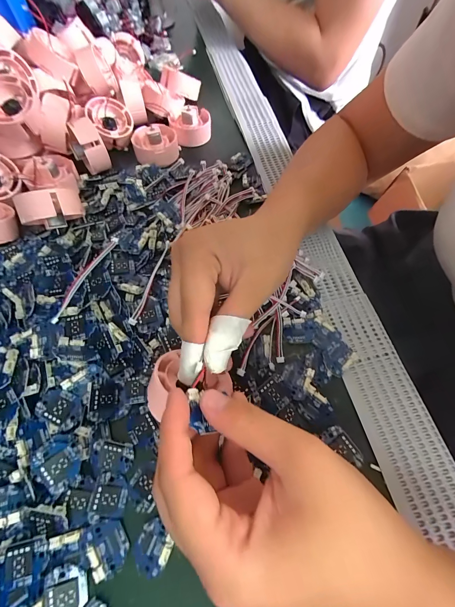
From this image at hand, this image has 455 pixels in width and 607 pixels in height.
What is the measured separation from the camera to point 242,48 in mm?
690

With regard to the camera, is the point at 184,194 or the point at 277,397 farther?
the point at 184,194

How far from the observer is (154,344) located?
0.233 metres

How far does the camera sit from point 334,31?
1.443ft

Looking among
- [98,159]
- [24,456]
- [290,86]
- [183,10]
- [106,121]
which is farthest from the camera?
[290,86]

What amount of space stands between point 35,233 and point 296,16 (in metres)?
0.576

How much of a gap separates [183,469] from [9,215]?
0.977 ft

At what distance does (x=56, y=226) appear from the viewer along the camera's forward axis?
0.273 meters

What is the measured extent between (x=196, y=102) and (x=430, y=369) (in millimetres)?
456

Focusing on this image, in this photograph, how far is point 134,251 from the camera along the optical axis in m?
0.255

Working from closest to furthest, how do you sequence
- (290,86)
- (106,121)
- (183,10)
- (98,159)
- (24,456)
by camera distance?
(24,456)
(98,159)
(106,121)
(183,10)
(290,86)

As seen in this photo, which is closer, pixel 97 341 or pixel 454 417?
pixel 97 341

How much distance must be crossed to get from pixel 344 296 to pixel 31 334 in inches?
10.38

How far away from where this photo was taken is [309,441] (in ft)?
0.416

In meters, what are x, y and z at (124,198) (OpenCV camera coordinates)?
(-0.110, -0.113, 0.306)

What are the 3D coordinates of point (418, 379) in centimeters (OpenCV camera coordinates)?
(19.2, 7.6, 28.8)

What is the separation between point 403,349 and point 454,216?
138mm

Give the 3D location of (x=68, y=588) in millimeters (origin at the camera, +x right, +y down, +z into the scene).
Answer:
(-92, 165, 166)

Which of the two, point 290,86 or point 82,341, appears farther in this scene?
point 290,86

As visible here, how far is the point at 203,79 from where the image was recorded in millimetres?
419

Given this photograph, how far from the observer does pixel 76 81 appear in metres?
0.355

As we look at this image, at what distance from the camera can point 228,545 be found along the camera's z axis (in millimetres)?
105

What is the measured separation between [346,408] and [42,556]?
0.723 ft
